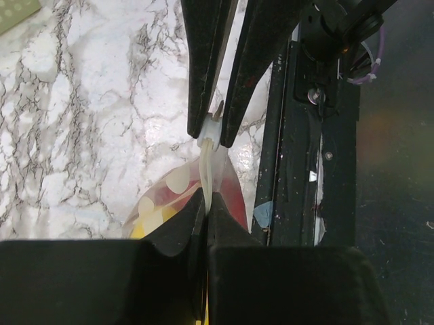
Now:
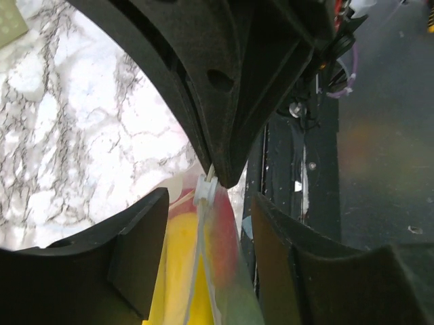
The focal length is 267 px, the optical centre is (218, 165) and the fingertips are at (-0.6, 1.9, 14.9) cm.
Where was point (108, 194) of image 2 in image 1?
[119, 178]
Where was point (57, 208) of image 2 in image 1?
[70, 191]
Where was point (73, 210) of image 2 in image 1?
[85, 192]
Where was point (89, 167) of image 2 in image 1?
[101, 150]
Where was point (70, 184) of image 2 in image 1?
[83, 167]
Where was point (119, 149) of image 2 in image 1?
[131, 132]
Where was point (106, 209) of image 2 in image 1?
[118, 193]
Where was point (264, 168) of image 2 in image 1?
[279, 156]
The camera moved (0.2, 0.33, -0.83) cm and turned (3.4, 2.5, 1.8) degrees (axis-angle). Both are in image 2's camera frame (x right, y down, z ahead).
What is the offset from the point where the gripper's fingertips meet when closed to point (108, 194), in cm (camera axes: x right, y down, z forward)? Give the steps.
Match in image 1: (119, 178)
Lens distortion: small
With the camera's turn undone = (119, 178) rotated by (-3.4, -2.5, -1.8) degrees = (106, 198)
Parallax in y = 198 - 194 = 4 px, too small to triangulate
Depth ≈ 34.7 cm
Right of the camera ≈ -14.5 cm
Down from the camera ≈ 3.8 cm
From the fingertips = (right, down, depth) - fingertips = (-14.5, 3.8, 34.7) - (-0.6, 1.9, 14.9) = (-13.9, 1.9, 19.8) cm
Would the fingertips close on that exact spot? no
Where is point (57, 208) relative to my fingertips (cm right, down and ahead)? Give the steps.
Match in image 1: (70, 191)
Lens distortion: small
With the camera's turn undone = (70, 191) rotated by (-3.4, -2.5, -1.8) degrees = (54, 213)
Parallax in y = 213 - 208 = 5 px, too small to triangulate
Depth ≈ 33.0 cm
Right of the camera ≈ -20.3 cm
Down from the camera ≈ 5.4 cm
From the fingertips = (right, down, depth) - fingertips = (-20.3, 5.4, 33.0) - (-0.6, 1.9, 14.9) = (-19.7, 3.5, 18.1) cm
Would the fingertips close on that exact spot? no
